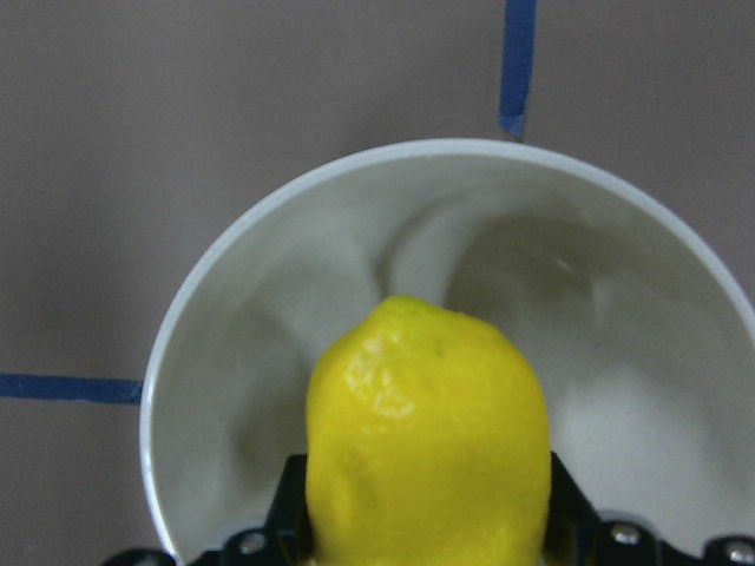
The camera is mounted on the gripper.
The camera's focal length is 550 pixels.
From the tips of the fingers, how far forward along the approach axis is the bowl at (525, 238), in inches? approx. 0.9 inches
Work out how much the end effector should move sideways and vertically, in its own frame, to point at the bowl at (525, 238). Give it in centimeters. right 3.5 centimeters, up 7.0 centimeters
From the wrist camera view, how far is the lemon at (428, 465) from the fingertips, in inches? approx. 1.9 inches
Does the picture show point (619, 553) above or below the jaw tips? below
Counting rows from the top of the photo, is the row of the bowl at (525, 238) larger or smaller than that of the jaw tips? smaller
